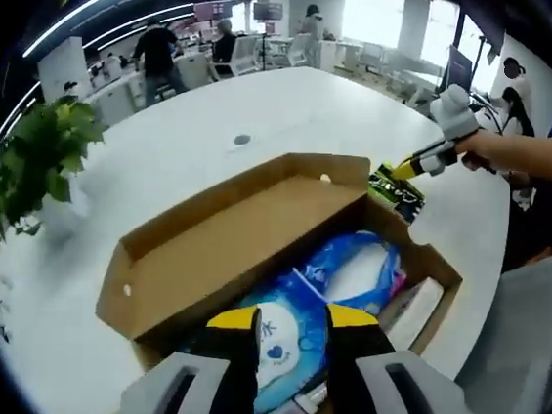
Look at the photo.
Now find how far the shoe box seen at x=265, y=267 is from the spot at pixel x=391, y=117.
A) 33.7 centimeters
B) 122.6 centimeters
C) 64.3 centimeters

C

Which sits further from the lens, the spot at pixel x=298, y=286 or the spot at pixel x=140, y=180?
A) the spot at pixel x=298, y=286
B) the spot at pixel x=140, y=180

B

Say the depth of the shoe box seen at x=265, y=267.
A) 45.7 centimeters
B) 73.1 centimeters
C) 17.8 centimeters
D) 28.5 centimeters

C

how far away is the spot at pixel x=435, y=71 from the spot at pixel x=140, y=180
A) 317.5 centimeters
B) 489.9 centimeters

B

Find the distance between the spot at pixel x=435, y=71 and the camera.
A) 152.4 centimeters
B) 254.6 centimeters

B

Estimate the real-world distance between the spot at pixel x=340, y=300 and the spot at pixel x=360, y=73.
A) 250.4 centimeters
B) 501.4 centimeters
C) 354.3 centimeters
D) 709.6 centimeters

B

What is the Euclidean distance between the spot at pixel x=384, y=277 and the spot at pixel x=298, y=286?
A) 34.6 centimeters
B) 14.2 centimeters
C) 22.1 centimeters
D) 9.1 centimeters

D

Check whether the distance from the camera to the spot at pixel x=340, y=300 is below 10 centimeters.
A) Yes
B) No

B

